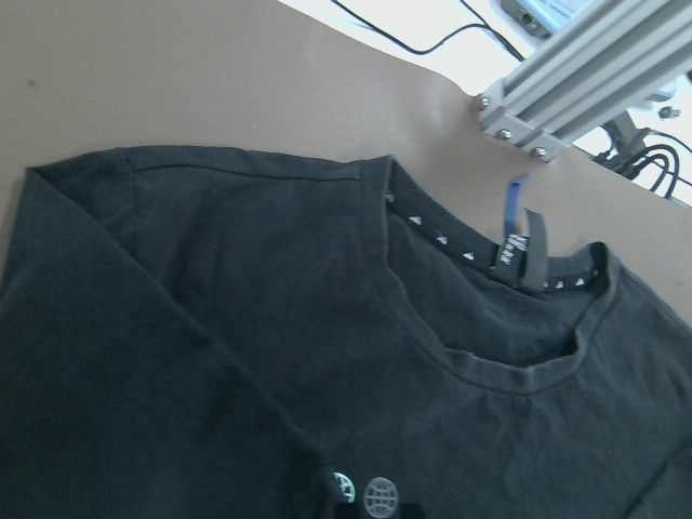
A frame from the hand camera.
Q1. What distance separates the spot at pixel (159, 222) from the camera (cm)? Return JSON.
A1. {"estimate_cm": 22.3}

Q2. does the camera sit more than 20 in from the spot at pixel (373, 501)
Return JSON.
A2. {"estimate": false}

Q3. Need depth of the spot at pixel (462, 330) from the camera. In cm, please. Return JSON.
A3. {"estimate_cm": 28.5}

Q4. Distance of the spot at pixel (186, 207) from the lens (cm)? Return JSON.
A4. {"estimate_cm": 23.2}

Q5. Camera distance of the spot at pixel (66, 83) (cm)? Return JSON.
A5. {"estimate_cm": 23.0}

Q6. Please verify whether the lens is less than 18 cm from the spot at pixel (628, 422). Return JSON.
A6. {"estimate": false}

